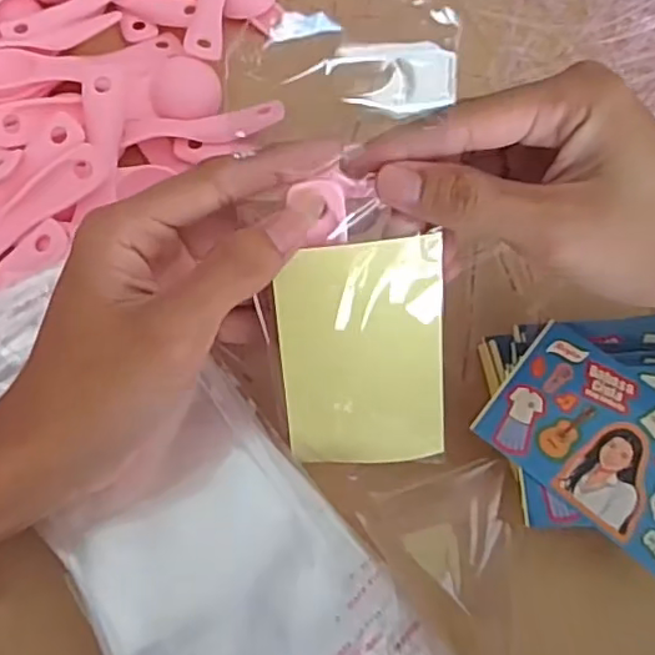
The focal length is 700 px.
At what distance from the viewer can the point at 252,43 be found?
1.219 ft

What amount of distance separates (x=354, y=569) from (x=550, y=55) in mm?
292

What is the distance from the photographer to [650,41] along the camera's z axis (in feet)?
1.257

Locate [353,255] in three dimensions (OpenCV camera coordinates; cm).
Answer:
(0.9, -2.6, 24.3)

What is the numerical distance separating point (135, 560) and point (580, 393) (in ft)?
0.597

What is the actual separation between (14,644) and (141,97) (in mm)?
240

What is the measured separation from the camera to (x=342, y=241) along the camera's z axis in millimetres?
240

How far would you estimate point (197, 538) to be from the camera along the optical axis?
0.851 ft

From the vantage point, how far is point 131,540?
10.11 inches

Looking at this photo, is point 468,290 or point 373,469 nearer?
point 373,469

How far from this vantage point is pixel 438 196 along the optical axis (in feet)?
0.746

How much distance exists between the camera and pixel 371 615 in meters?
0.242

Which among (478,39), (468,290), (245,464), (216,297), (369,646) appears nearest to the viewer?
(216,297)

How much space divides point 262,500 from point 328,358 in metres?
0.058

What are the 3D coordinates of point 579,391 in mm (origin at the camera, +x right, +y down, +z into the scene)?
(100, 25, 289)

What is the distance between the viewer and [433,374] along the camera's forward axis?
26.8 cm

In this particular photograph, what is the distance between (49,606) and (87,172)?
0.578 ft

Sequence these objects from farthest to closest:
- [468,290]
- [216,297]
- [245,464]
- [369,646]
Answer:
1. [468,290]
2. [245,464]
3. [369,646]
4. [216,297]

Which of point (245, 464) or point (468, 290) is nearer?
point (245, 464)

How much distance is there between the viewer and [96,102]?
31.1 cm

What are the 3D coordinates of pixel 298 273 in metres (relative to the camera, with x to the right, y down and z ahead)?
(-0.010, -0.019, 0.242)

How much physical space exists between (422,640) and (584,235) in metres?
0.144

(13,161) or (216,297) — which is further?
(13,161)
